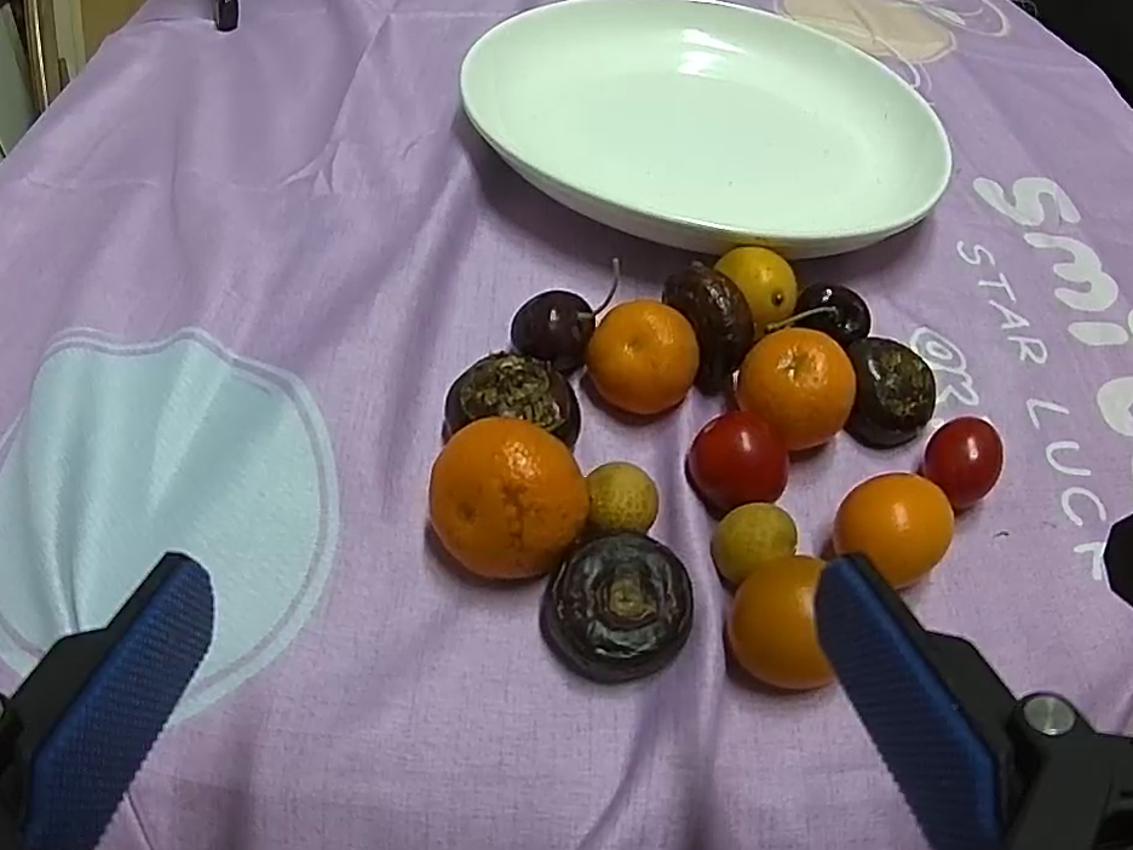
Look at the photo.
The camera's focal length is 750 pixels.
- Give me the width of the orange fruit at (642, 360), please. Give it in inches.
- 1.4 in
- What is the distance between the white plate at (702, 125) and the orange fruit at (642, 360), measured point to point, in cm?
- 19.5 cm
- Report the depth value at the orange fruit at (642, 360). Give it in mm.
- 240 mm
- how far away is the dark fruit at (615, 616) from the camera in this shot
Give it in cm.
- 18.3 cm
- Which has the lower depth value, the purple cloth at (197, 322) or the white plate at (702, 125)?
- The purple cloth
